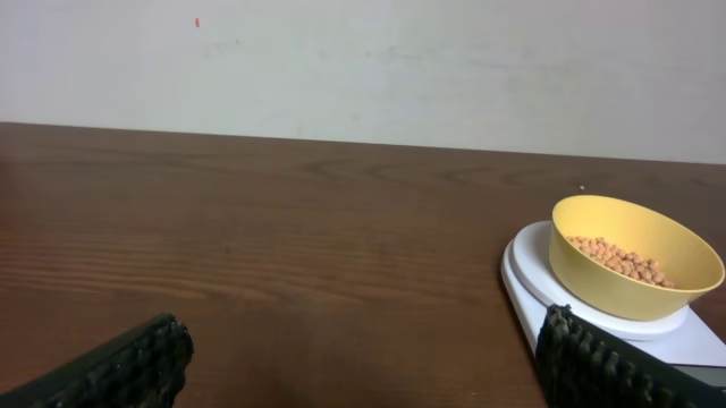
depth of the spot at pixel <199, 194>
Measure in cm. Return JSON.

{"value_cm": 44.4}

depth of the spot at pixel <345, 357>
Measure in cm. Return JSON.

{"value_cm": 27.2}

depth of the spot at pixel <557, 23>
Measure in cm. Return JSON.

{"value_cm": 53.4}

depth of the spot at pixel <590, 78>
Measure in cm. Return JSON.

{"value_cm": 58.1}

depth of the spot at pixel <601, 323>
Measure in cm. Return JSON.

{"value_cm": 27.3}

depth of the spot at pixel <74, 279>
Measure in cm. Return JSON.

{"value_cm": 31.4}

